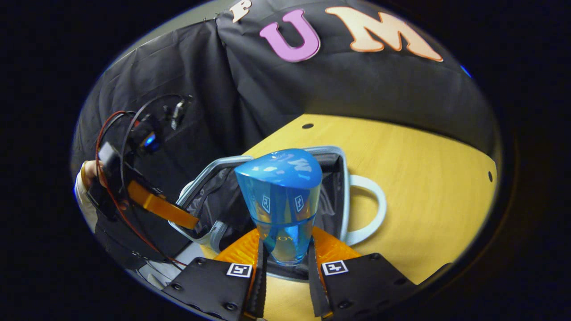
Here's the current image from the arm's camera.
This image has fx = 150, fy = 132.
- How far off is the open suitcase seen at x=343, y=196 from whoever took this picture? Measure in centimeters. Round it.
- Roughly 23 centimeters from the viewpoint.
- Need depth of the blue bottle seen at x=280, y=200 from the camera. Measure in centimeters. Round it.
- Roughly 7 centimeters from the viewpoint.
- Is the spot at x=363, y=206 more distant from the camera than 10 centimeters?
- Yes.
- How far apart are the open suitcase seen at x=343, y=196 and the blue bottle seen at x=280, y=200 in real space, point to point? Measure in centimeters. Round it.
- I'd say 19 centimeters.
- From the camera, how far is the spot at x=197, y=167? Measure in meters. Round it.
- The camera is 0.79 meters from the spot at x=197, y=167.
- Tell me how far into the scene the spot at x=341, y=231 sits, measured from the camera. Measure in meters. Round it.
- About 0.17 meters.
